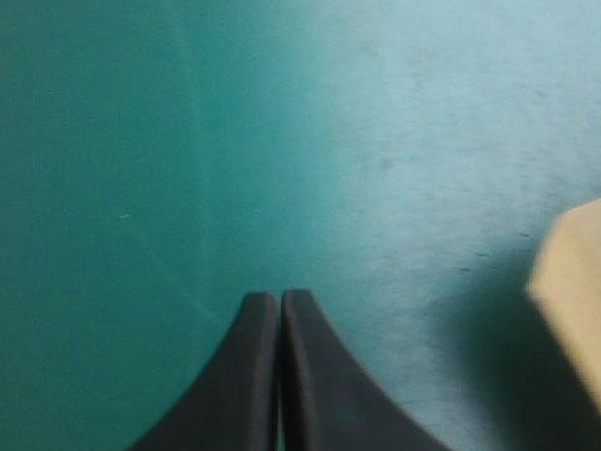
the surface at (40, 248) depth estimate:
40.2 cm
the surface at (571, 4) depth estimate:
41.2 cm
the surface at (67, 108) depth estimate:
41.8 cm
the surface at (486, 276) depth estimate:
38.3 cm
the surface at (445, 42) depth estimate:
41.1 cm
